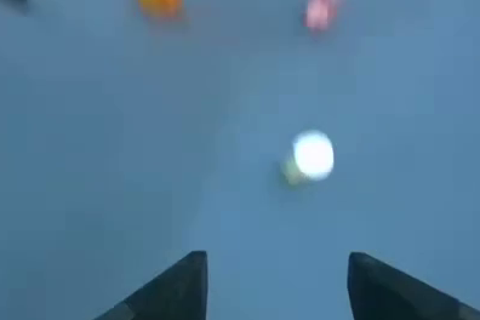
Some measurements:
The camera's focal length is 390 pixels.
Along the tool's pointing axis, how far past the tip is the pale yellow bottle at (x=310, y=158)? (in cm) 16.1 centimetres.
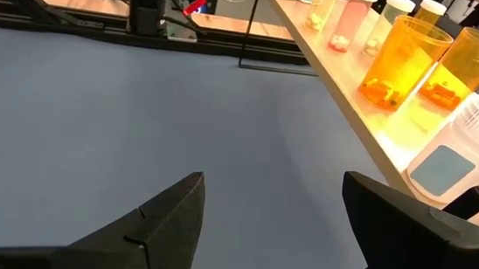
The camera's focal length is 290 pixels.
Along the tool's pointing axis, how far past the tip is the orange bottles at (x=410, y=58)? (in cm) 12.3 centimetres.
